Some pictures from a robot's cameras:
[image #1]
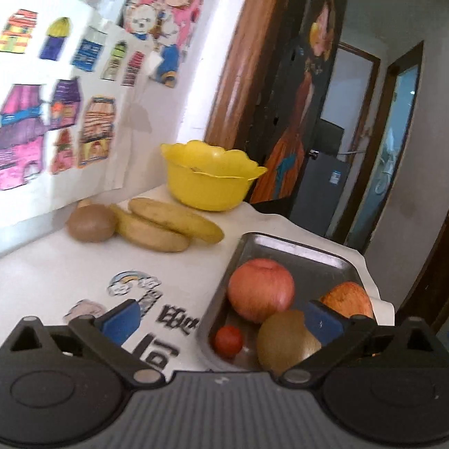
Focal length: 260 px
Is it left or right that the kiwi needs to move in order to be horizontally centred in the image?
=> right
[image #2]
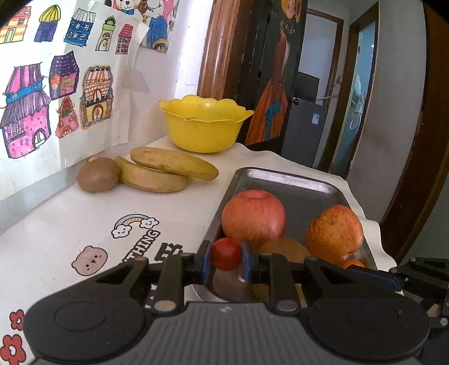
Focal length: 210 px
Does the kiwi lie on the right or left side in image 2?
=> left
